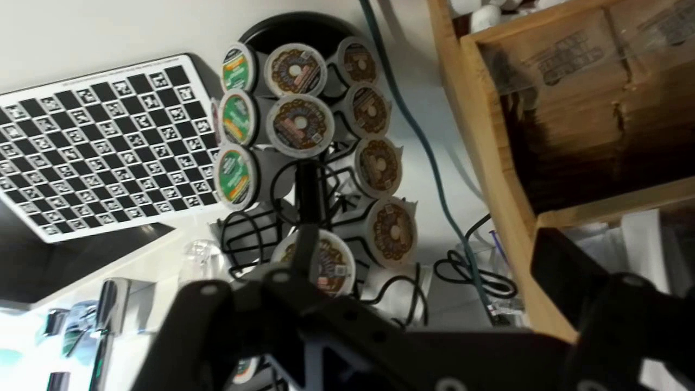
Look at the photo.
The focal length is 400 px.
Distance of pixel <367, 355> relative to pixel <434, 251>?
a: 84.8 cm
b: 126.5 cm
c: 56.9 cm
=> a
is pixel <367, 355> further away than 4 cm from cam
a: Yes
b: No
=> a
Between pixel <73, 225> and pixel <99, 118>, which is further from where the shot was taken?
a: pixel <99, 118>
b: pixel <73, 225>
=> b
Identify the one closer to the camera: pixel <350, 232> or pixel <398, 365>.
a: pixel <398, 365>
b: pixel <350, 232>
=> a
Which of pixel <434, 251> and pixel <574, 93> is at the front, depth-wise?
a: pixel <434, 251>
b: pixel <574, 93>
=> b
